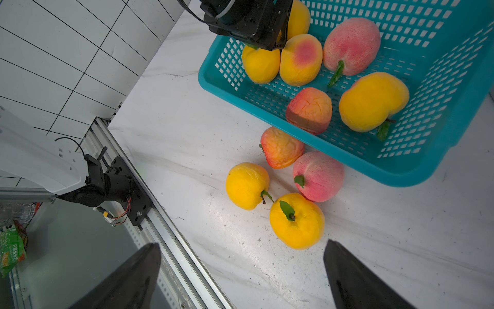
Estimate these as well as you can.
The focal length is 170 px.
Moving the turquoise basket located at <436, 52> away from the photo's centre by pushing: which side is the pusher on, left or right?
left
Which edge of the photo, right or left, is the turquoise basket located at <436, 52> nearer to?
right
